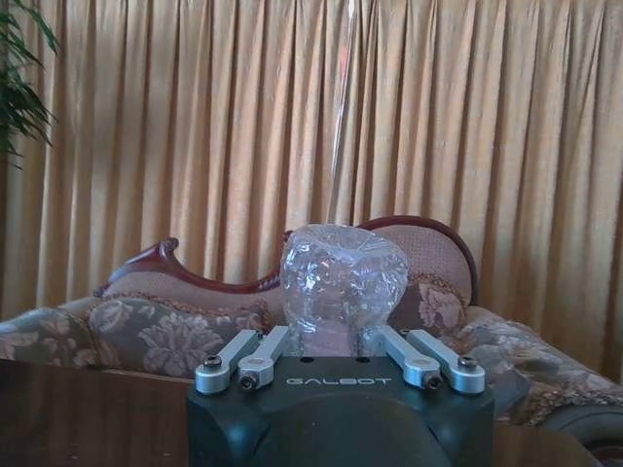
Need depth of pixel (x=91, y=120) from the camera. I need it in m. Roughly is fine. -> About 2.30 m.
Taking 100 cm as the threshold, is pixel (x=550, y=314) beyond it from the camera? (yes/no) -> Yes
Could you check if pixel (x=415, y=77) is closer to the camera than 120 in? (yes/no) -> Yes
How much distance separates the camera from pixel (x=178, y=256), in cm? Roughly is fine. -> The camera is 226 cm from pixel (x=178, y=256).
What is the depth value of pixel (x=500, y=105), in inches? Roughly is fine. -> Pixel (x=500, y=105) sits about 83 in away.
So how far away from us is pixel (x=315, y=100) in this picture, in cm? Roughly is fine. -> 217 cm or so.
